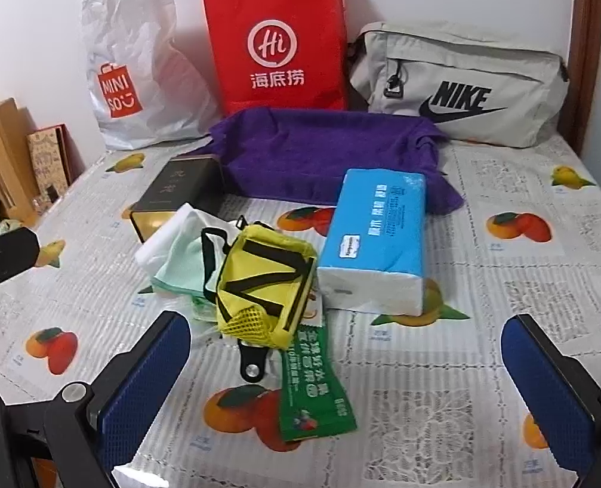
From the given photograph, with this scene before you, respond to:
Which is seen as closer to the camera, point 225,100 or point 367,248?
point 367,248

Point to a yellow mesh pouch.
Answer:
(266, 287)

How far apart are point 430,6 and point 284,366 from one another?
0.666 m

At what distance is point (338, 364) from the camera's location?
0.292 meters

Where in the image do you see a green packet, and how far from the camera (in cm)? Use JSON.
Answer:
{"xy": [316, 391], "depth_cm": 27.3}

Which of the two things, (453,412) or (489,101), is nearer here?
(453,412)

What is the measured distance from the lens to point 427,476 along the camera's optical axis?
0.682ft

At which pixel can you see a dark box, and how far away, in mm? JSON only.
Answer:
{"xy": [173, 192], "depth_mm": 405}

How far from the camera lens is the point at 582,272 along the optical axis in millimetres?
310

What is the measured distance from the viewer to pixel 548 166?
469mm

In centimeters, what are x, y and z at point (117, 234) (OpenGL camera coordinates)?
(-25.6, 0.8, -46.8)

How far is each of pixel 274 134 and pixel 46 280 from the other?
0.438 metres

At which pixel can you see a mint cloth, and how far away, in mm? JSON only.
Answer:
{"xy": [176, 261], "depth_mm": 334}

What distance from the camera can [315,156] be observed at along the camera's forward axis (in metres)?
0.547

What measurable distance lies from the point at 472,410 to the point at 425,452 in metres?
0.051

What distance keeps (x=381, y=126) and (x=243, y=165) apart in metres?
0.230

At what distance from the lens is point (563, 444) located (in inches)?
2.36

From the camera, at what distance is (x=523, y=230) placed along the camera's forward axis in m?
0.374

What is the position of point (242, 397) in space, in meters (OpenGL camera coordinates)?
(-0.050, -0.125, -0.280)

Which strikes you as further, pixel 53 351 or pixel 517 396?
pixel 53 351

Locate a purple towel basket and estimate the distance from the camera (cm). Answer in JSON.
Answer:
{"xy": [327, 153], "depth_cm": 55.0}

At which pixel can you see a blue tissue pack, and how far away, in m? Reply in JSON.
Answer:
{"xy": [377, 232], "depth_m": 0.318}

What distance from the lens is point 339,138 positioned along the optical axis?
0.576 meters
